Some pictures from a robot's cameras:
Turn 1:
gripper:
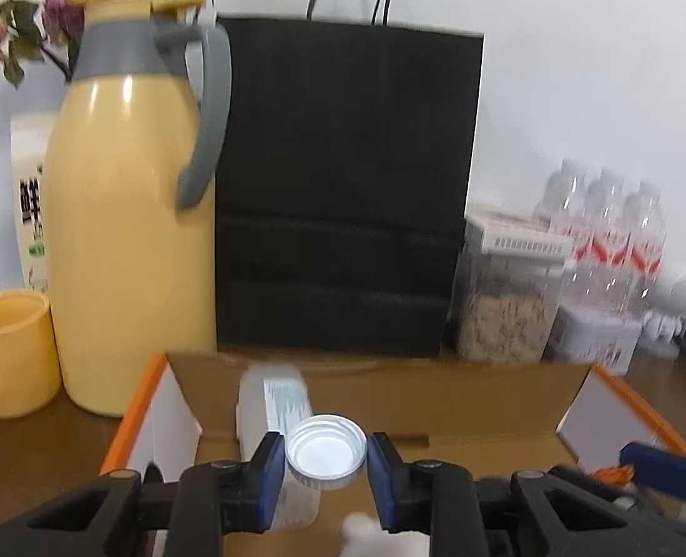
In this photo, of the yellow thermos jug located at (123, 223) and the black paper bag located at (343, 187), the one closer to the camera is the yellow thermos jug.
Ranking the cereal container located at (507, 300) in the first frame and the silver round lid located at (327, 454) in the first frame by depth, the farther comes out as the cereal container.
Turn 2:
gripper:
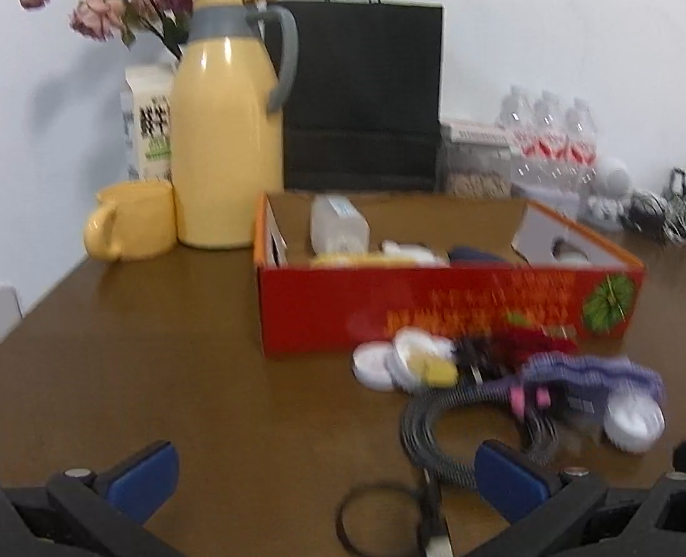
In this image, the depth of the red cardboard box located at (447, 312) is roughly 33 centimetres.
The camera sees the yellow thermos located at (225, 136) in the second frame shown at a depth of 50 centimetres.
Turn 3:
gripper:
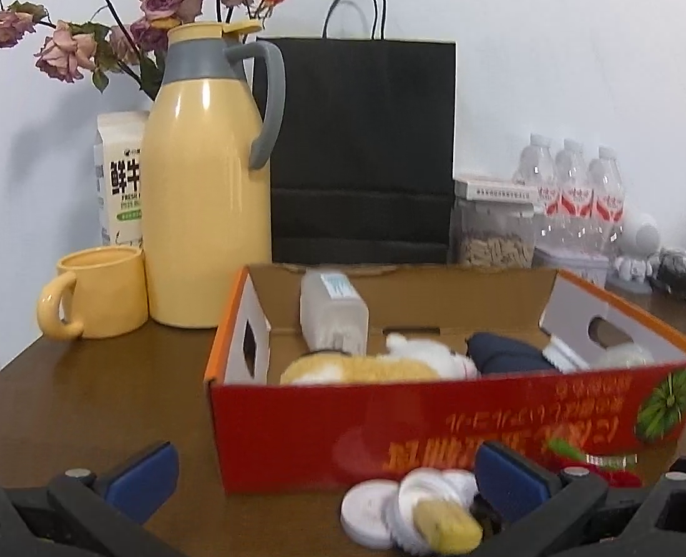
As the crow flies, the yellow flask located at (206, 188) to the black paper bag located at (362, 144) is 22 centimetres.
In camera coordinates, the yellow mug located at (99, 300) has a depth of 41 centimetres.
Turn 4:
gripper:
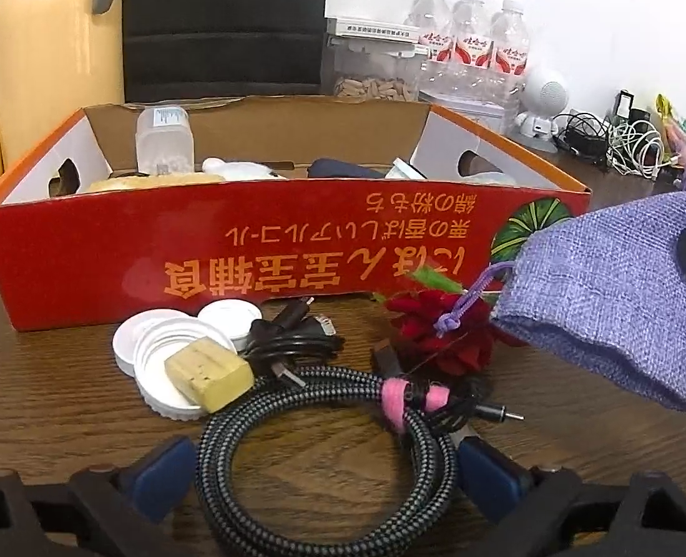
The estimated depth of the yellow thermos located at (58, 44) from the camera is 32 centimetres.
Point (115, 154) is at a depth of 37 centimetres.
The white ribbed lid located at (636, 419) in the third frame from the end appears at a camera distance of 24 centimetres.
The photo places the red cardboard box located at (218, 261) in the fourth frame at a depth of 21 centimetres.
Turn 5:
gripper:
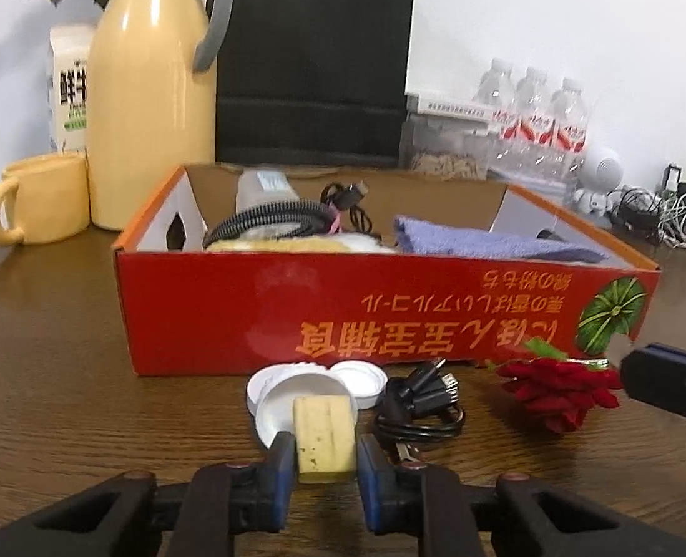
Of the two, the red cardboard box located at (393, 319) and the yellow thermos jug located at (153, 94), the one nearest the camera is the red cardboard box.
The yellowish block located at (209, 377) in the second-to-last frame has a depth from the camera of 15 centimetres.
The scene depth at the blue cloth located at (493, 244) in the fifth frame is 31 centimetres.
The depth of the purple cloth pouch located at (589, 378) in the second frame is 24 centimetres.
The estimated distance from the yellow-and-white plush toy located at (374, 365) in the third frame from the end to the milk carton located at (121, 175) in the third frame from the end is 39 centimetres.
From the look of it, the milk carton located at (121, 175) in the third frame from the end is 49 centimetres from the camera.
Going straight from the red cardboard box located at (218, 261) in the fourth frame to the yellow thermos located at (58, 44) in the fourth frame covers 31 centimetres.
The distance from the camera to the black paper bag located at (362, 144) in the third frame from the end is 56 centimetres.
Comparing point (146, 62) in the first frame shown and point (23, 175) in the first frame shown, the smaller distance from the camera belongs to point (146, 62) in the first frame shown.
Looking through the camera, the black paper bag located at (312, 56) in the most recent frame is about 53 centimetres away.
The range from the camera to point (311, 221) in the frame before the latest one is 21 centimetres.
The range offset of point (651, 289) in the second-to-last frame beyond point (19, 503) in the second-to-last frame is 7 centimetres.
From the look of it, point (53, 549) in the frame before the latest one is 5 centimetres from the camera.
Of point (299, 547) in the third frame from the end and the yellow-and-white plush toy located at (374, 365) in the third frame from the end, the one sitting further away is the yellow-and-white plush toy located at (374, 365) in the third frame from the end.
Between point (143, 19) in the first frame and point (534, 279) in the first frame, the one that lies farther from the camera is point (534, 279) in the first frame.
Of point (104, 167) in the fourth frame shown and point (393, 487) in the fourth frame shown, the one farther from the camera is point (104, 167) in the fourth frame shown.
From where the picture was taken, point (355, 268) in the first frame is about 45 centimetres away.
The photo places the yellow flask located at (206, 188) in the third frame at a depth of 42 centimetres.
